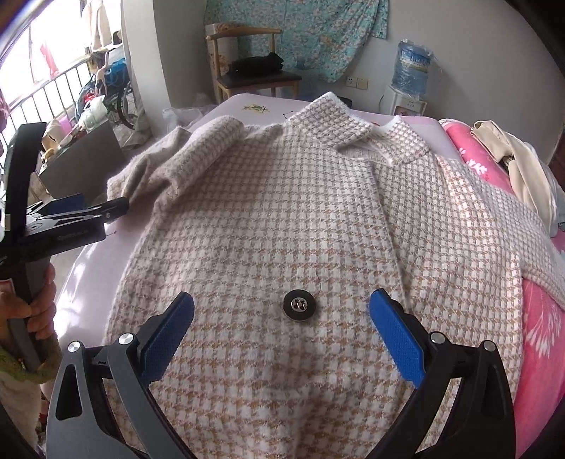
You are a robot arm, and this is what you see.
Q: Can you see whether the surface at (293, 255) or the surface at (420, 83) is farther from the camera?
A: Probably the surface at (420, 83).
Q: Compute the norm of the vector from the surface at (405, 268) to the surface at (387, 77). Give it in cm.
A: Just about 174.2 centimetres.
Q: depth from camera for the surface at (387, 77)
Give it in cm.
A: I'd say 118.6 centimetres.
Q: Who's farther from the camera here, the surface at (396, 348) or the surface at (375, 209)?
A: The surface at (375, 209) is more distant.
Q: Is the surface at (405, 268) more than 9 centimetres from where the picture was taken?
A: yes
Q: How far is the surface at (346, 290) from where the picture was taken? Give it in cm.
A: 16.4 centimetres from the camera.
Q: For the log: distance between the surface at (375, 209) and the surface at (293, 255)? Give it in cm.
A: I'd say 10.0 centimetres.
